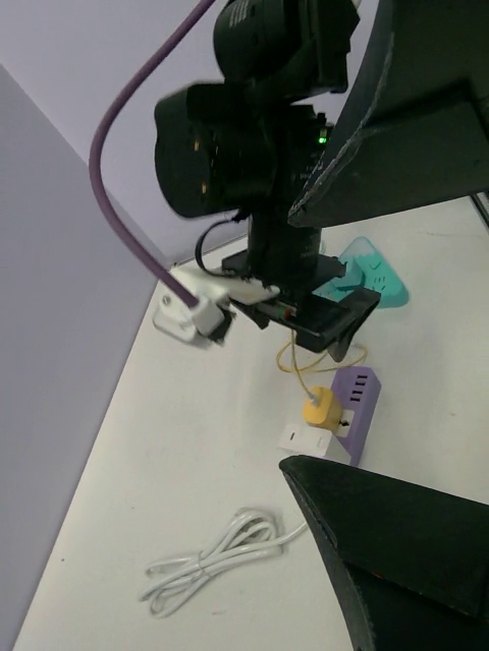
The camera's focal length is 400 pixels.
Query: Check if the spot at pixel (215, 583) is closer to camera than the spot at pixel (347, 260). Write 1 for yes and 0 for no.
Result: 1
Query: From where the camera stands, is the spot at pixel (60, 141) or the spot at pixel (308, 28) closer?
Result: The spot at pixel (60, 141) and the spot at pixel (308, 28) differ in depth, and the closer of them is the spot at pixel (308, 28).
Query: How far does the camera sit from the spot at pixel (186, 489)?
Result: In this image, the depth of the spot at pixel (186, 489) is roughly 54 centimeters.
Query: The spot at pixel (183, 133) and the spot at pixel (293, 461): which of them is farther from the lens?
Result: Depth comparison of the spot at pixel (183, 133) and the spot at pixel (293, 461): the farther is the spot at pixel (183, 133).
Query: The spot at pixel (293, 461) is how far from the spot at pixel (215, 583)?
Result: Straight-line distance, the spot at pixel (215, 583) to the spot at pixel (293, 461): 37 centimeters.
